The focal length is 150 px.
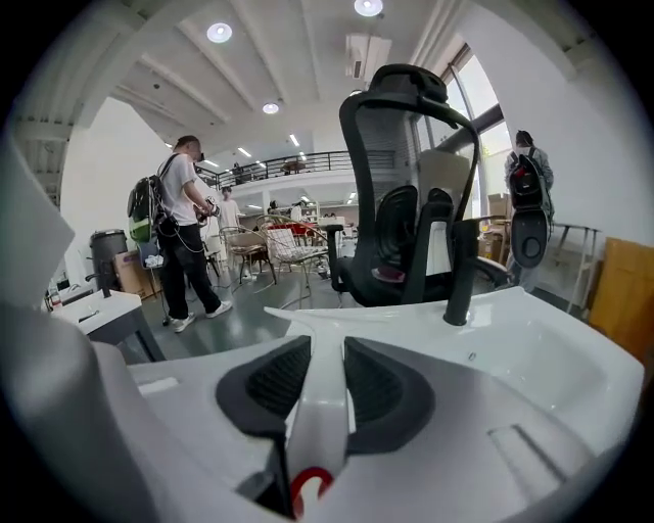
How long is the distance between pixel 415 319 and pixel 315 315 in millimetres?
182

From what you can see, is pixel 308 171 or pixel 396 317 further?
pixel 308 171

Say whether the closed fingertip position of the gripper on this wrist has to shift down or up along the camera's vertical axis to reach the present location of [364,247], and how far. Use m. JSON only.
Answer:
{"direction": "up", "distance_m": 0.095}

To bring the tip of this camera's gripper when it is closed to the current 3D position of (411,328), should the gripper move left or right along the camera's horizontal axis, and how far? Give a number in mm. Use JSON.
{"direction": "right", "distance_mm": 146}

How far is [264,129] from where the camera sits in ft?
13.053

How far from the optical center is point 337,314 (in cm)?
27.6

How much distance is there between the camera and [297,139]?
4.601m

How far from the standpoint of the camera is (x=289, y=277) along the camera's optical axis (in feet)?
6.790

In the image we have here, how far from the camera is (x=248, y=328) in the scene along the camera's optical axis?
1.021 metres

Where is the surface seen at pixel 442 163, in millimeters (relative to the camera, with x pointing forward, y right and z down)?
(366, 356, -303)

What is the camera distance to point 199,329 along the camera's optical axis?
97.9 cm

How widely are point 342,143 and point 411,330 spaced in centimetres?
631.0

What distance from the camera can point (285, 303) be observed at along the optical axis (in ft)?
4.492

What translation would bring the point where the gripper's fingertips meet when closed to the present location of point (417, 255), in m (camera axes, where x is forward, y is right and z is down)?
(0.300, 0.262, -0.068)

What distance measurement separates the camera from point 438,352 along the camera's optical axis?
0.175m

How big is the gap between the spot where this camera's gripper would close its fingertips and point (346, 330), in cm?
12.0

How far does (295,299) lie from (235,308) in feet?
1.929

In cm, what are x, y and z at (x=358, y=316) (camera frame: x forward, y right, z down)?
(26.7, 5.4, 10.0)

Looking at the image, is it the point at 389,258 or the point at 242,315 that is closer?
the point at 389,258

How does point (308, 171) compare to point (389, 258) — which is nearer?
point (389, 258)

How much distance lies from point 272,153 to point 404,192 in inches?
247.04

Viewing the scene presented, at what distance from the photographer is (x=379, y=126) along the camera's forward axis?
0.318 metres

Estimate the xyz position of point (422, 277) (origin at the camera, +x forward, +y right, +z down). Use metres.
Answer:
(0.400, 0.269, 0.046)

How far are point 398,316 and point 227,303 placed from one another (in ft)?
4.934

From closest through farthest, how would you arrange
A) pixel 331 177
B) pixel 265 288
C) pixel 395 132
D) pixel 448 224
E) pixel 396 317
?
pixel 396 317 < pixel 395 132 < pixel 448 224 < pixel 265 288 < pixel 331 177

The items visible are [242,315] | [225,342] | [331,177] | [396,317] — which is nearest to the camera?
[396,317]

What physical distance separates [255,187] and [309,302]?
5.481m
